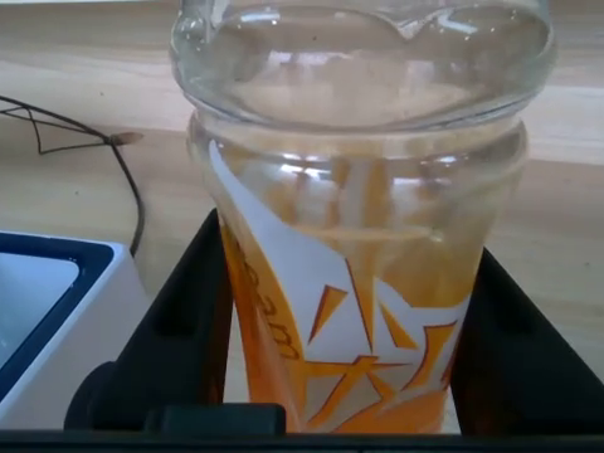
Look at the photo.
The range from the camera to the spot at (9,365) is 15 cm.
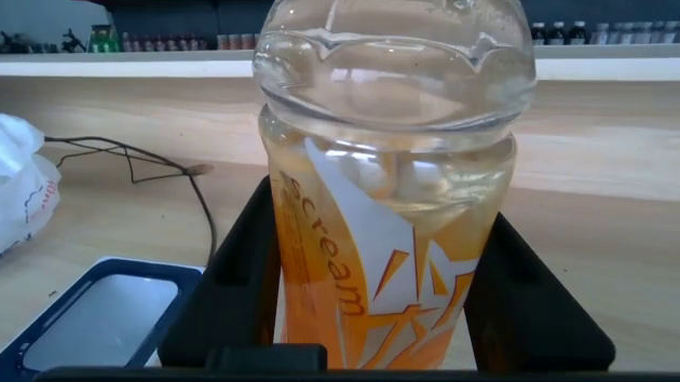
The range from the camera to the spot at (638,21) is 144 cm.
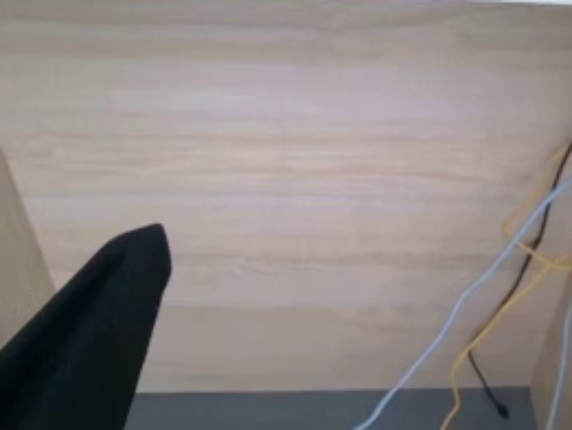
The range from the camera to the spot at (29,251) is 103 cm.
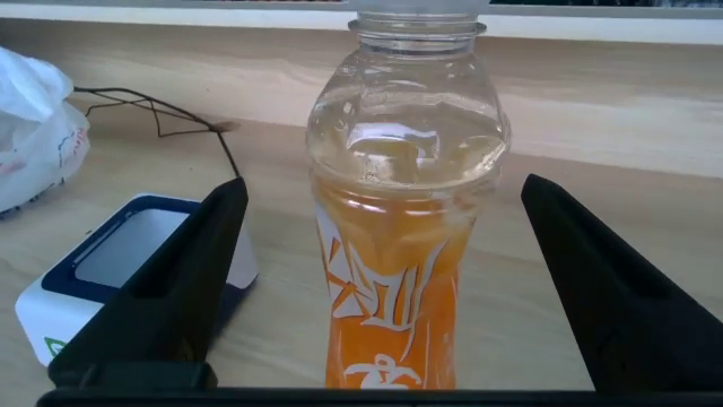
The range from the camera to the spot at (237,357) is 25 cm.
